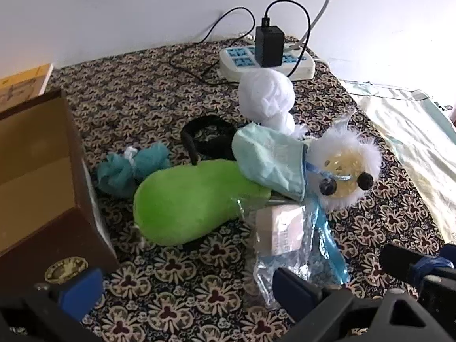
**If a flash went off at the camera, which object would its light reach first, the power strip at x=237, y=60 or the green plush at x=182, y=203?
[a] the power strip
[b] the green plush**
b

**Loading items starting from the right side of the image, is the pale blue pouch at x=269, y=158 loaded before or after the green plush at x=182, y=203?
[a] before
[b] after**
a

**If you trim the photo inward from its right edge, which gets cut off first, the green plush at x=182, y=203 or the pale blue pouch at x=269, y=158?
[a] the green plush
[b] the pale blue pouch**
b

